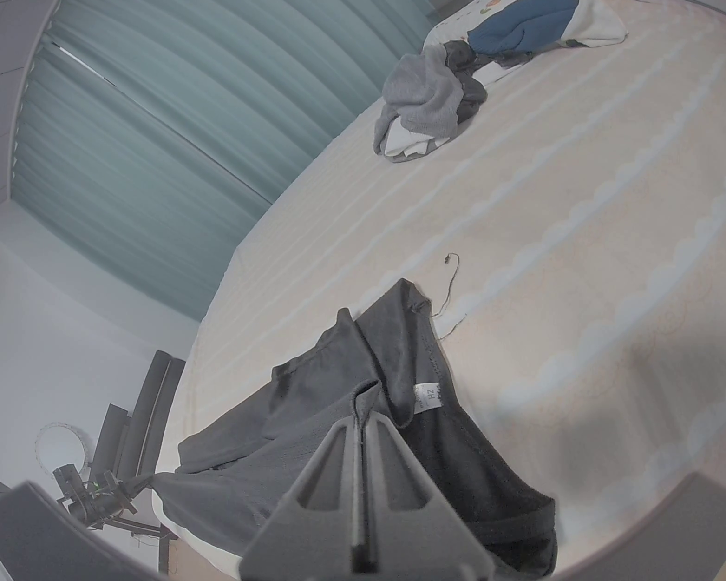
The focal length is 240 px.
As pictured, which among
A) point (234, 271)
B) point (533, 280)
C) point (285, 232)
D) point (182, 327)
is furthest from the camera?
point (182, 327)

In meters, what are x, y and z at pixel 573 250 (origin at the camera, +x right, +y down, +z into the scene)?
(0.147, -0.028, 0.134)

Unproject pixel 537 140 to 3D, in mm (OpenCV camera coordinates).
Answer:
(187, -161, 198)

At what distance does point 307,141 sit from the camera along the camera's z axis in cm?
125.9

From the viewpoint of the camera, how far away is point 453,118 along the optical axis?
0.937ft

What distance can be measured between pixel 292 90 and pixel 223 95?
39.7cm

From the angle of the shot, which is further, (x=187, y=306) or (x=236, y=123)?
(x=187, y=306)

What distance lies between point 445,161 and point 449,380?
0.281 metres

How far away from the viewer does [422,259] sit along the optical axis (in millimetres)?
236

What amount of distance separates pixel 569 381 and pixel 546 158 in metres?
0.203

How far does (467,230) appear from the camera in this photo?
8.38 inches

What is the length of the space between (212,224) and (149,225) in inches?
22.74

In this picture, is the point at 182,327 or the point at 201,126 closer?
the point at 201,126

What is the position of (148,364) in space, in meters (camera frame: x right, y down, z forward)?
(-1.938, 0.662, 1.655)

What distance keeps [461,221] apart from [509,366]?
0.483 feet

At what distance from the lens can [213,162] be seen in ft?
4.116

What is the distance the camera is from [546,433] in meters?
0.100

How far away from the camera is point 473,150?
266mm

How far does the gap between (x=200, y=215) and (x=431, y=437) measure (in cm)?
193.4

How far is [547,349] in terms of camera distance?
0.122 meters

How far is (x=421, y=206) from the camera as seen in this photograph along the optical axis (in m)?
0.282

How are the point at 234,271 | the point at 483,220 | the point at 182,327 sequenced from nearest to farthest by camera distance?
the point at 483,220 < the point at 234,271 < the point at 182,327

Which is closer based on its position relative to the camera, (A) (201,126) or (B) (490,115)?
(B) (490,115)
